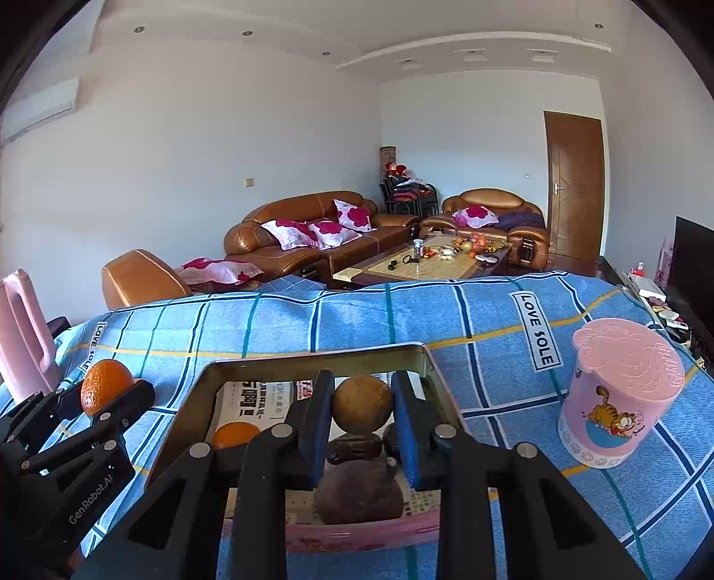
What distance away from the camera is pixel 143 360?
0.907 feet

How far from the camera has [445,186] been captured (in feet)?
12.32

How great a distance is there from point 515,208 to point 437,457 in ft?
12.29

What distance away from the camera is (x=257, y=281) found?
1603 millimetres

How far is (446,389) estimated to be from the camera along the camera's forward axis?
0.577 feet

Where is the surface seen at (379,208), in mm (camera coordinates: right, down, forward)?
(305, -1534, 4072)

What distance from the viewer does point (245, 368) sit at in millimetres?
234

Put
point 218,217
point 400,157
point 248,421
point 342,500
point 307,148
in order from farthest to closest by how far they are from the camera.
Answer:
1. point 400,157
2. point 307,148
3. point 218,217
4. point 248,421
5. point 342,500

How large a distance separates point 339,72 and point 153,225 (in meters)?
3.27

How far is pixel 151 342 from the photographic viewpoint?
292 mm

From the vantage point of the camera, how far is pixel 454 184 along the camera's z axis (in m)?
3.67

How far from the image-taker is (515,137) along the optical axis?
288.5 cm

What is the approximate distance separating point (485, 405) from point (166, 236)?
2.51m

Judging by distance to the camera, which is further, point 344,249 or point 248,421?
point 344,249

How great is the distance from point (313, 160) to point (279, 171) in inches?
21.85

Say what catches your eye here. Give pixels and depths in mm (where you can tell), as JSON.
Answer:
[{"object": "brownish round fruit", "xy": [363, 404], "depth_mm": 103}, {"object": "pink tin", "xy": [313, 364]}]

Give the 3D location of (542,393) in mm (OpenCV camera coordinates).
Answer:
(172, 81, 207)
